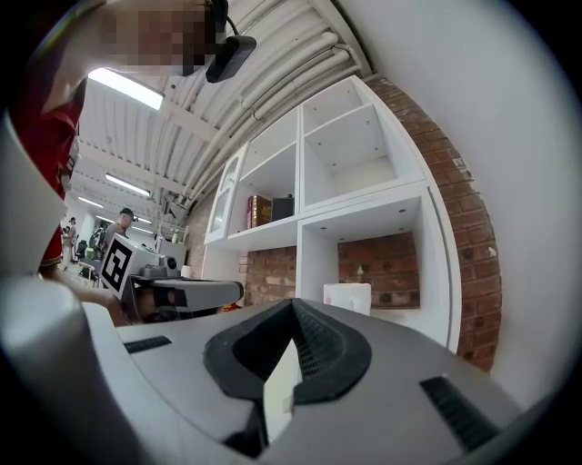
What distance is the white cup seen at (347, 299) from the camera at? (Unit: cm) No need to be exact. Number only.

23

Report the point-to-point distance between the white cup seen at (347, 299) and pixel (165, 210). (Unit: cm) No need to be exact. Number only.

486

How far is pixel (190, 192) to pixel (208, 136)? (Unit: cm) No need to be exact. Number only.

155

So how far away from us is pixel (305, 222) in this picture? (Unit: cm) No need to be exact. Number only.

34

Tell me whether pixel (165, 210) is closer to the camera than pixel (190, 192).

no

Estimate the camera's range to pixel (205, 342). (Unit: cm) No need to be exact. Number only.

4

Which is the more distant of pixel (342, 207) and pixel (245, 138)?

pixel (245, 138)

